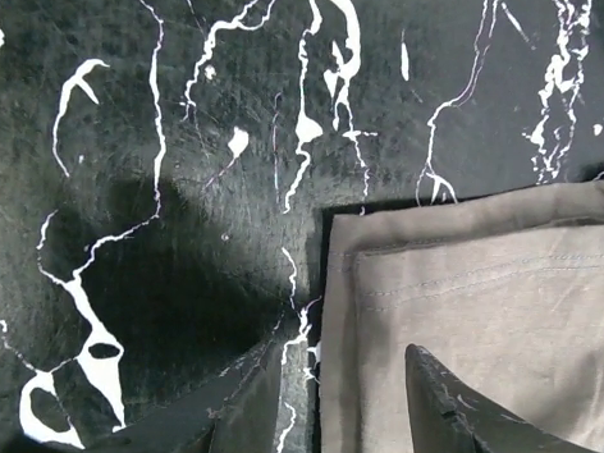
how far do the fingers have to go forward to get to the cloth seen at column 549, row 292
approx. 1.7 inches
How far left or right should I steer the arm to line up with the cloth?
right: 3.1 inches
